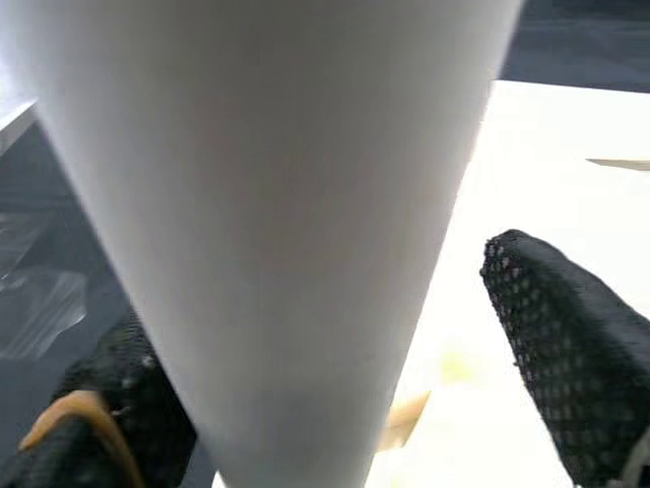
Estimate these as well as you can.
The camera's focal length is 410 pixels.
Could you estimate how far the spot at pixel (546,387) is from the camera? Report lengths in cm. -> 7.0 centimetres
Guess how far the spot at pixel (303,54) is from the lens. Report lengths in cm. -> 3.7 centimetres
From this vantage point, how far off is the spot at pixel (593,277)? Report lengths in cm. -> 7.5 centimetres
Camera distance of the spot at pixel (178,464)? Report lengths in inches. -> 2.6 inches
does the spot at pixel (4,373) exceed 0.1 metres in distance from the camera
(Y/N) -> Y
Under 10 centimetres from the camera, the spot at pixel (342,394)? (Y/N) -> Y
